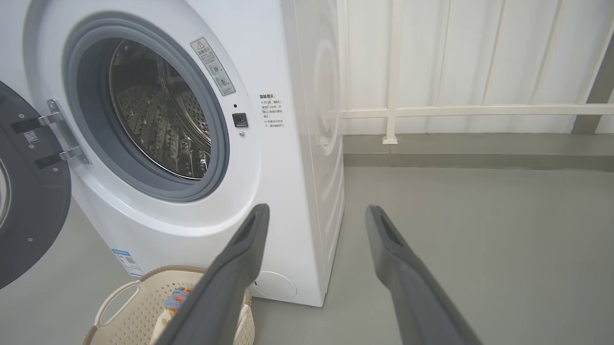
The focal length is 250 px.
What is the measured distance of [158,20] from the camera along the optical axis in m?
0.359

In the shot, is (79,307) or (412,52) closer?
(79,307)

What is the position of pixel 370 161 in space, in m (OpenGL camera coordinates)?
(0.310, 0.056, -1.213)

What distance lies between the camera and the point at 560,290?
21.19 inches

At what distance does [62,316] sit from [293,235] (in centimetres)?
74.7

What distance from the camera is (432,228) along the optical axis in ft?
2.582

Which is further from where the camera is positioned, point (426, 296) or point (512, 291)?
point (512, 291)

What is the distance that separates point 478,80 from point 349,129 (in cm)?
62.1

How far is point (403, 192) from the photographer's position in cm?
98.6

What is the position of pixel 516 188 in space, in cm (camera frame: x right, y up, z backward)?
(80.9, -6.2, -91.8)

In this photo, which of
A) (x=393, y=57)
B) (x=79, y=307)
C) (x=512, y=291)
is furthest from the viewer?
(x=393, y=57)

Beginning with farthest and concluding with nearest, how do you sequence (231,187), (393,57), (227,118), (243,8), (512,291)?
(393,57) → (512,291) → (231,187) → (227,118) → (243,8)

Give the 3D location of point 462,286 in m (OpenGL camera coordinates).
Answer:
(0.392, -0.288, -0.586)

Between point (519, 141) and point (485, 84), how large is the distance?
0.326 m

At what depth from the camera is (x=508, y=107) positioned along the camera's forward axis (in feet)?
3.546

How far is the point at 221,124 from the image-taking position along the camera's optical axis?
414 millimetres

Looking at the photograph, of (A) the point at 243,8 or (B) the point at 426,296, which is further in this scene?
(A) the point at 243,8

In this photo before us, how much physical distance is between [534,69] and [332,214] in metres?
1.095

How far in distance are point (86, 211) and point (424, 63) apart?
1348 millimetres

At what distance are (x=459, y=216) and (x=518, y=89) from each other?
2.263 ft

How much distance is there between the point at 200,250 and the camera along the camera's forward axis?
22.12 inches

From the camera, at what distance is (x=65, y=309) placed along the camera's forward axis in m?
0.659

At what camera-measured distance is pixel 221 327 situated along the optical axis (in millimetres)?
59
